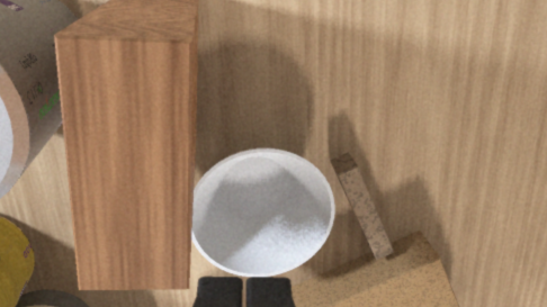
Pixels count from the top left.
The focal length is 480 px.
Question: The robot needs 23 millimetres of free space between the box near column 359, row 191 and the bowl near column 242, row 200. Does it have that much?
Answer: nope

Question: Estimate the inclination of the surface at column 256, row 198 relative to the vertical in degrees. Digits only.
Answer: 90

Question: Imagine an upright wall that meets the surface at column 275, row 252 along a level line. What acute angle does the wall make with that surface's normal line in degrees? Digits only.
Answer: 63

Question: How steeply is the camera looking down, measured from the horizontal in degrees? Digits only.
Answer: 65

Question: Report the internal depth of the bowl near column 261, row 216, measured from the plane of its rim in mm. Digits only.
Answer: 33

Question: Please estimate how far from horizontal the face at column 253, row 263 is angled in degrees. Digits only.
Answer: 67

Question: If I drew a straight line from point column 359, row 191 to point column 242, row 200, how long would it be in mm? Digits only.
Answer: 72

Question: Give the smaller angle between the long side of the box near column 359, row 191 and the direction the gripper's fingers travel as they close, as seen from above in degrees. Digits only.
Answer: 64

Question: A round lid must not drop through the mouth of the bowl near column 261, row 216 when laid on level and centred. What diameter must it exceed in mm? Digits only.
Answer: 78

